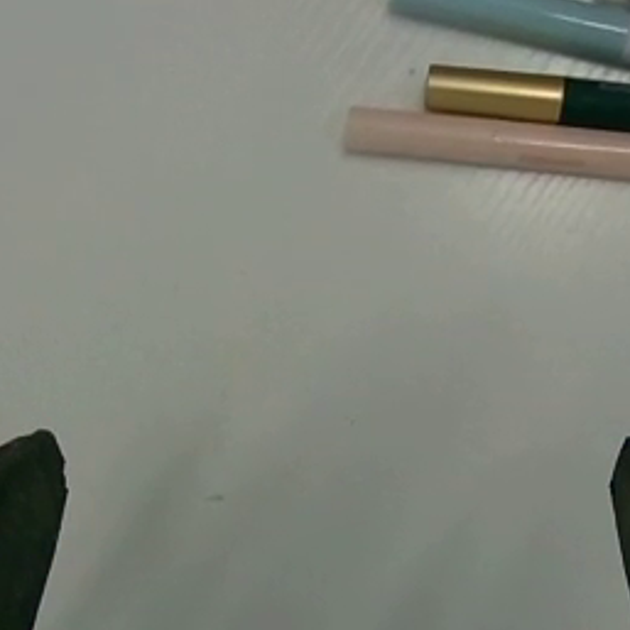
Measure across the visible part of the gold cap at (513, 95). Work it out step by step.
Actual span ≈ 3.9 cm
Edges: (428, 87), (562, 100)
Span in pixels = √((562 - 428)² + (100 - 87)²) = 135 px
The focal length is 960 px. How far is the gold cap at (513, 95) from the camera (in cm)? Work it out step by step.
Depth = focal length × actual span / span in pixels = 960 × 3.9 / 135 = 27.7 cm
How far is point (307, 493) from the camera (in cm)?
30.2
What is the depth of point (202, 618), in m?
0.31
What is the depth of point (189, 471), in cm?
30.6
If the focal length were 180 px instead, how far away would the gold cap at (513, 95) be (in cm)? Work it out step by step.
Depth = focal length × actual span / span in pixels = 180 × 3.9 / 135 = 5.2 cm
